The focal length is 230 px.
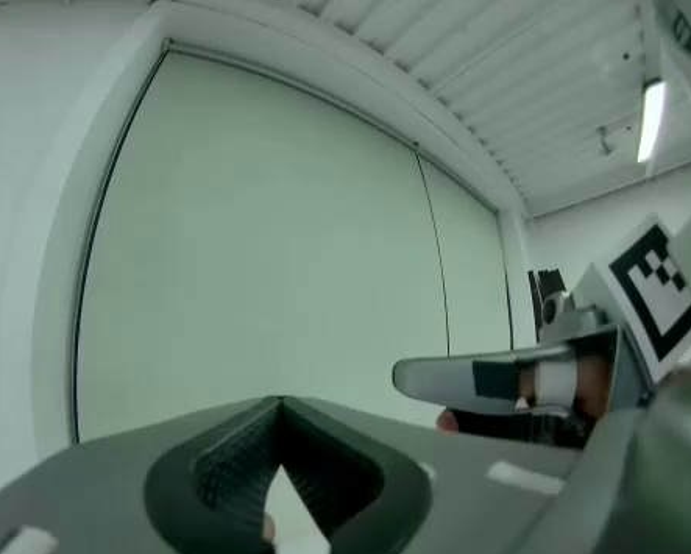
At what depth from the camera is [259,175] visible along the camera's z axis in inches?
31.18

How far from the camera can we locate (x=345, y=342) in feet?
2.810

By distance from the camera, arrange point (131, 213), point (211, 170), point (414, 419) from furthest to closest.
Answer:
1. point (414, 419)
2. point (211, 170)
3. point (131, 213)

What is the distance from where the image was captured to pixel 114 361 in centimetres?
38.3

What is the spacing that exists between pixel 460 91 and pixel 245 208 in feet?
5.807

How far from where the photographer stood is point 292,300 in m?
0.757

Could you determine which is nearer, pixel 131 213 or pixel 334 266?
pixel 131 213

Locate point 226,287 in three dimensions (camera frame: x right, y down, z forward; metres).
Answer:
(-0.343, 0.031, 0.627)

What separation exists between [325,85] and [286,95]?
0.814ft

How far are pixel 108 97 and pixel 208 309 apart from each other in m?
0.685

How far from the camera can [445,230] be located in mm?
1601

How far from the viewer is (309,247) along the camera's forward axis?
852 millimetres

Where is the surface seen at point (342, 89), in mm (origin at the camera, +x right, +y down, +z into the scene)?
(35, -1046, 1148)

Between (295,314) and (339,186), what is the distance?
0.621 m

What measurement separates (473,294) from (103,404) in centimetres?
200.6

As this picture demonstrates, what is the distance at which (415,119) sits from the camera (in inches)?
57.57

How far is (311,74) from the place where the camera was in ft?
3.353

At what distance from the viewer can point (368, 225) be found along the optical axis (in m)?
1.095

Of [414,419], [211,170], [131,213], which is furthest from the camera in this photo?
[414,419]

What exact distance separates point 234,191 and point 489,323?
6.353 feet

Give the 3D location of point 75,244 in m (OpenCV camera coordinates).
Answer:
(-0.657, -0.092, 0.343)

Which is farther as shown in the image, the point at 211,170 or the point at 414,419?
the point at 414,419
